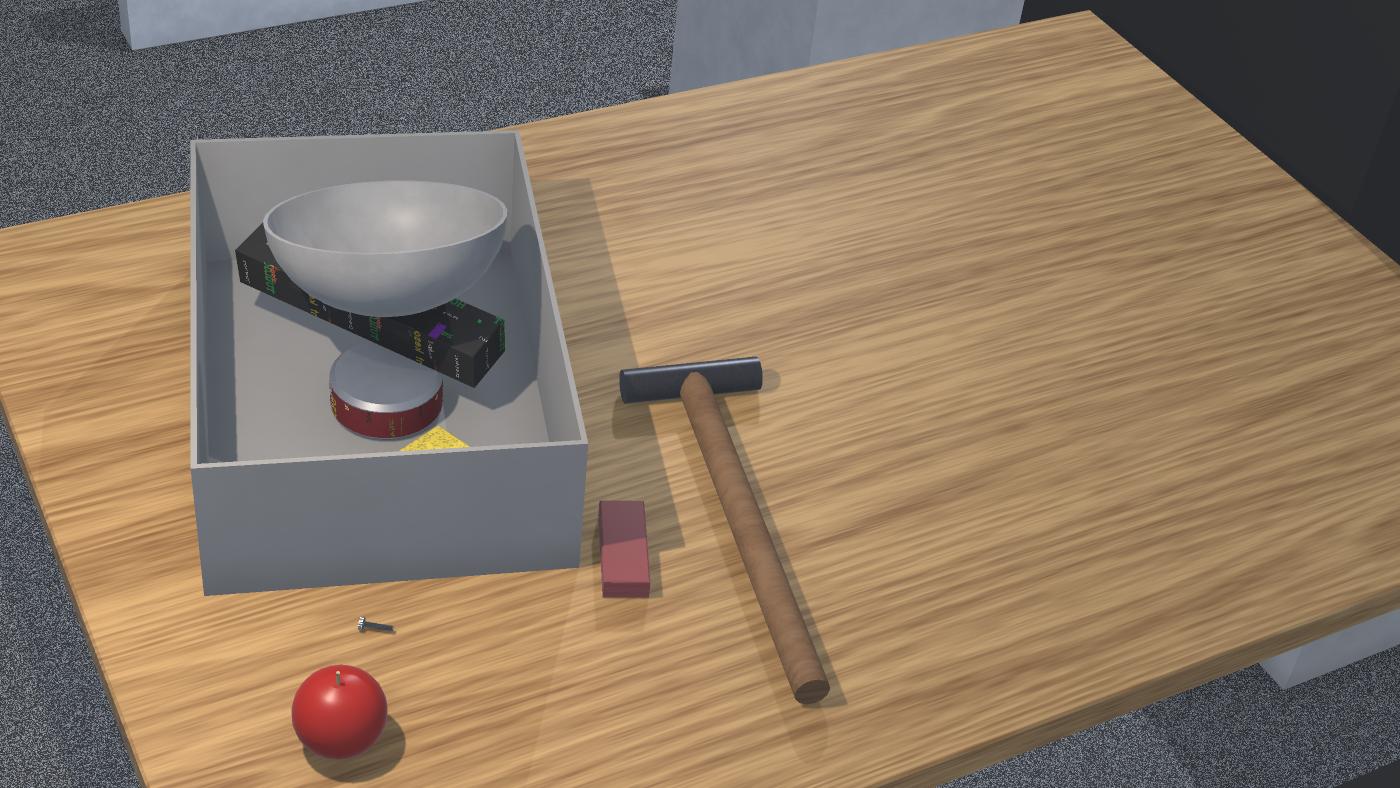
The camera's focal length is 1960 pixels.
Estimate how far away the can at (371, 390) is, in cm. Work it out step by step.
Actual span: about 8.6 cm
Edges: (330, 372), (434, 419)
Apparent span = sqrt((434 - 330)^2 + (419 - 372)^2) = 114 px
Distance from the camera = focal length * actual span / apparent span = 1960 * 8.6 / 114 = 147.9 cm
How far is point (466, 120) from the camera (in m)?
3.117
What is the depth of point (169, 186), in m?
2.910
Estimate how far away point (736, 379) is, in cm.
153.9
